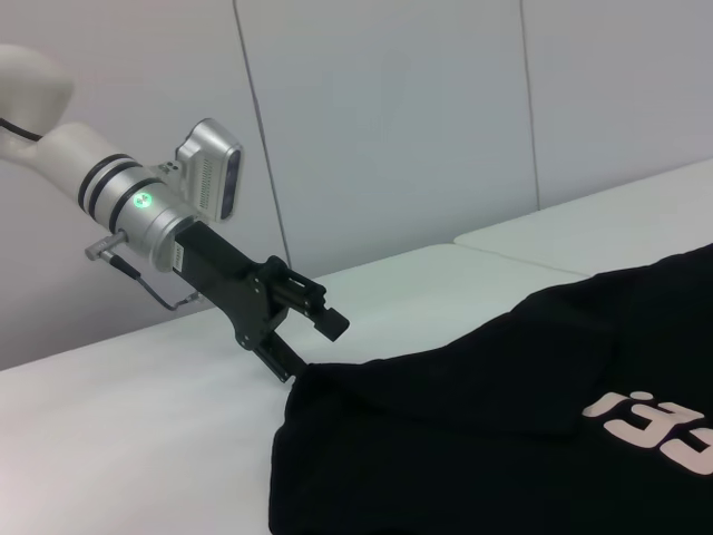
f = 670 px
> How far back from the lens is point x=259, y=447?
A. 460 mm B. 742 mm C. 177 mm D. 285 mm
A
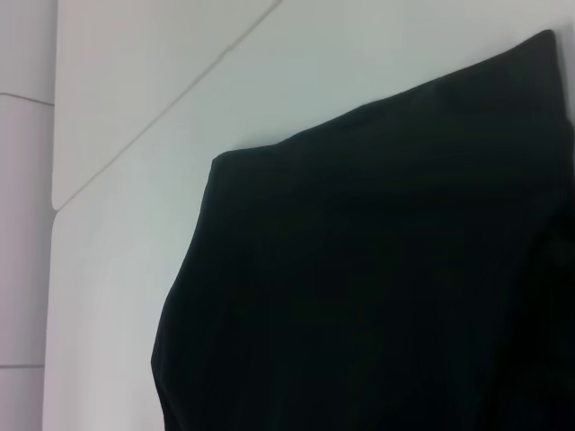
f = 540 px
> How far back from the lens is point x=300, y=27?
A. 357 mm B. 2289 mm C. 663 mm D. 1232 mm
A
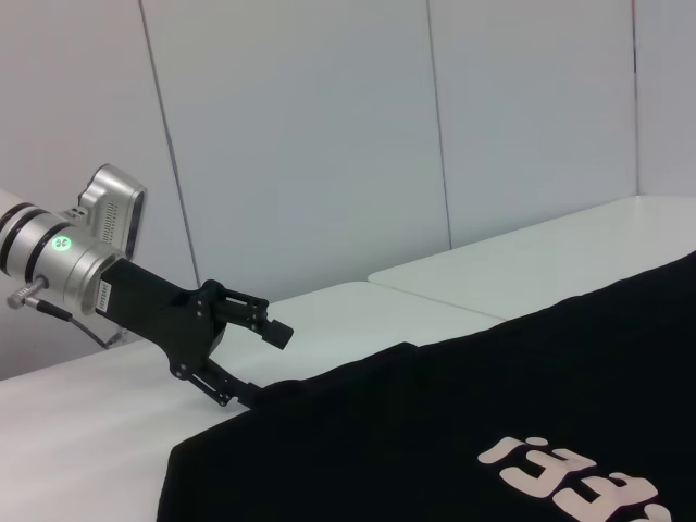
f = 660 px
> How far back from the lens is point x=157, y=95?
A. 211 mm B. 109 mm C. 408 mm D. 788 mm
D
